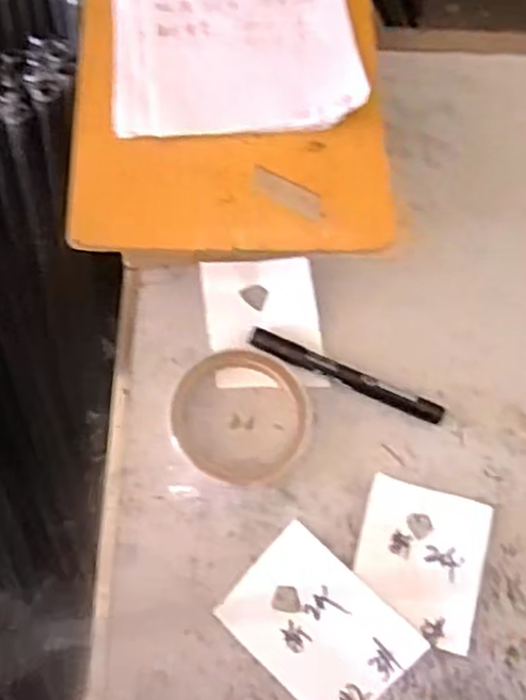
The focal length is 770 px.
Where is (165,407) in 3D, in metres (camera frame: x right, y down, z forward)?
(-0.066, 0.039, 0.513)

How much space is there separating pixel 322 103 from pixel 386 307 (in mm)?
159

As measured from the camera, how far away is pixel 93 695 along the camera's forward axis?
455 mm

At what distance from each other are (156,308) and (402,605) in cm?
25.7

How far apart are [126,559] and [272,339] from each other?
0.580 ft

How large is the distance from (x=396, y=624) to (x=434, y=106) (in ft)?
1.320

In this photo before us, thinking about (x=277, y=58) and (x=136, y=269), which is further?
(x=136, y=269)

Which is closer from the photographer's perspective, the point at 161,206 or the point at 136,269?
the point at 161,206

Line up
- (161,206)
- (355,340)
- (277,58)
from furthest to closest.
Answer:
(355,340) → (277,58) → (161,206)

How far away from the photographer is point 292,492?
1.678ft

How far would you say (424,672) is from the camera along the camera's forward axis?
18.78 inches

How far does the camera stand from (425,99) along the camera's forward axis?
63.5cm

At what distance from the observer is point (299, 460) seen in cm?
51.5

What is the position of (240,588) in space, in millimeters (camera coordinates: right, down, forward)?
(-15, 149, 479)

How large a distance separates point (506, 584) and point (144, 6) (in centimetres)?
44.1

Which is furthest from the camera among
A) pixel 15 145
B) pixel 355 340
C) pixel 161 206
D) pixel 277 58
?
pixel 15 145

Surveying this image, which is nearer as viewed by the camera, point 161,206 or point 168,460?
point 161,206

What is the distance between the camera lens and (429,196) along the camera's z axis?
59.8 centimetres

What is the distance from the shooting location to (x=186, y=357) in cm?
53.5

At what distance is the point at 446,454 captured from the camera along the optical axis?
0.533 meters

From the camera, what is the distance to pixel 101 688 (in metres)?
0.457

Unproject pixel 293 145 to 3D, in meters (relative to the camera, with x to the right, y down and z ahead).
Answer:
(0.018, -0.127, 0.477)

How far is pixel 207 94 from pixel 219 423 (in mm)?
216
